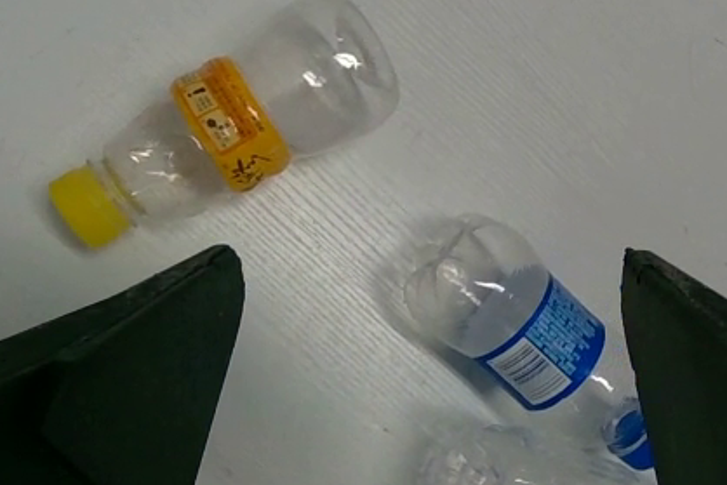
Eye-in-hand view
In image coordinates, the blue-capped bottle at (484, 294) lies on the following side of the gripper: right.
In this photo, the way the yellow-labelled bottle at (310, 86) must go, left or right, to reach the blue-capped bottle at (484, 294) is right.
Toward the yellow-labelled bottle at (310, 86), the blue-capped bottle at (484, 294) must move in the image in this vertical direction: up.
